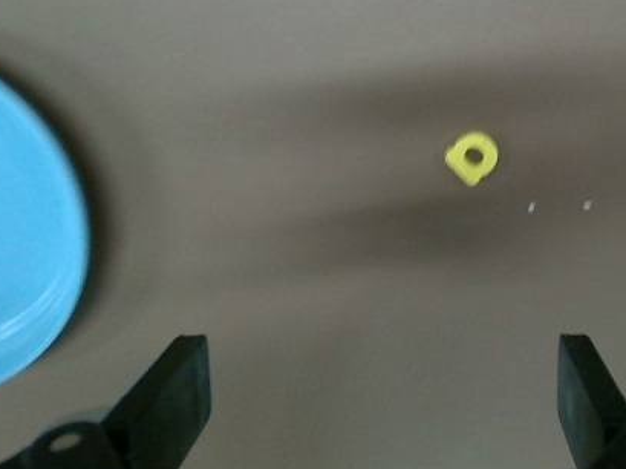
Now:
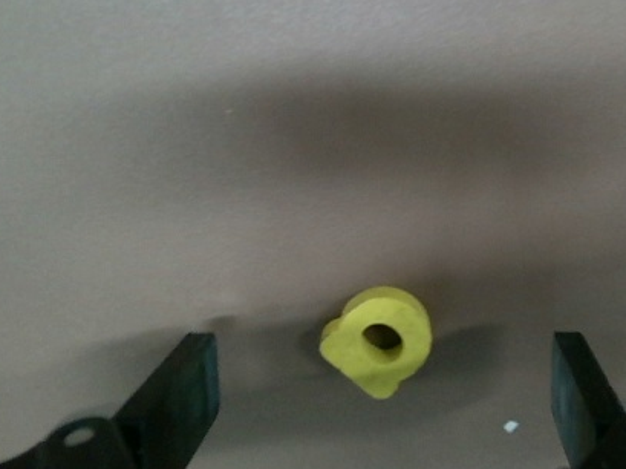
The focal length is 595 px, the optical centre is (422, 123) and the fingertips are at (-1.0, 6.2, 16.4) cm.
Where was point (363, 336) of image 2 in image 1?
[465, 155]
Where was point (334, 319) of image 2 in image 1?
[450, 146]
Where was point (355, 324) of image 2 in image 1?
[461, 148]
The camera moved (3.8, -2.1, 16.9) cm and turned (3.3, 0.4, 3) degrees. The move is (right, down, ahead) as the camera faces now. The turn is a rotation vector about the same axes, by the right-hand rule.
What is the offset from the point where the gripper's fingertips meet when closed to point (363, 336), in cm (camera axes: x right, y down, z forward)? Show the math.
In image 1: (465, 155)
Lens distortion: small
With the camera's turn undone = (465, 155) rotated by (-3.3, -0.4, -3) degrees = (464, 187)
Disparity in y = 187 - 336 = -149 px
Pixels from centre = 187 - 123 = 64 px
Depth = (focal length · move down - pixels from centre · move ahead) / disparity = (595 · (-2.1) - 64 · 16.9) / (-149) = (-1249.5 - 1081.6) / (-149) = -2331.1 / (-149) = 15.6 cm
Right of the camera = (x - centre x) · depth / focal length = (363 - 422) · 15.6 / 595 = -1.5 cm
Down from the camera = (y - centre y) · depth / focal length = (336 - 123) · 15.6 / 595 = 5.6 cm
Offset = (right, down, depth) - fingertips = (-1.5, 5.6, 15.6) - (-1.0, 6.2, 16.4) = (-0.5, -0.6, -0.8) cm
Between the fingers? yes
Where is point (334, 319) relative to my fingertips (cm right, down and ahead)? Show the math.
In image 1: (450, 146)
Lens distortion: small
With the camera's turn undone = (450, 146) rotated by (-3.3, -0.4, -3) degrees = (448, 179)
Disparity in y = 179 - 319 = -140 px
Pixels from centre = 179 - 123 = 56 px
Depth = (focal length · move down - pixels from centre · move ahead) / disparity = (595 · (-2.1) - 56 · 16.9) / (-140) = (-1249.5 - 946.4) / (-140) = -2195.9 / (-140) = 15.7 cm
Right of the camera = (x - centre x) · depth / focal length = (334 - 422) · 15.7 / 595 = -2.3 cm
Down from the camera = (y - centre y) · depth / focal length = (319 - 123) · 15.7 / 595 = 5.2 cm
Offset = (right, down, depth) - fingertips = (-2.3, 5.2, 15.7) - (-1.0, 6.2, 16.4) = (-1.3, -1.0, -0.7) cm
Between the fingers? maybe
